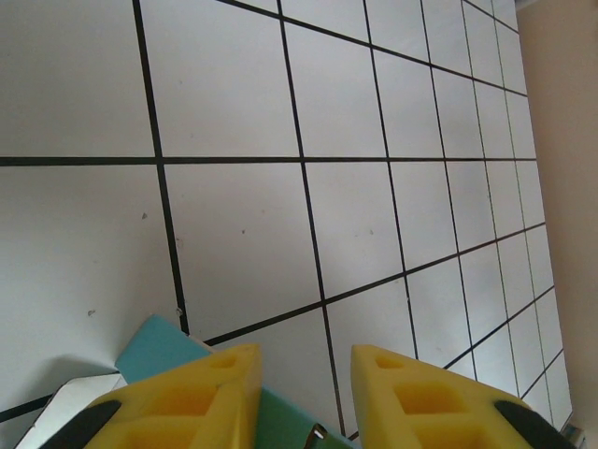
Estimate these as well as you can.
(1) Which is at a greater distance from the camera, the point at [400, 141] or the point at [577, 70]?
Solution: the point at [577, 70]
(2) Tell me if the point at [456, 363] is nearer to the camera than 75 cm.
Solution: yes
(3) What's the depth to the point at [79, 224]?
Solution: 16.5 cm
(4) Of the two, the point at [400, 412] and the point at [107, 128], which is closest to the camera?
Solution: the point at [400, 412]
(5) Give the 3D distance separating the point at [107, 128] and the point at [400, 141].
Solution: 24.5 cm
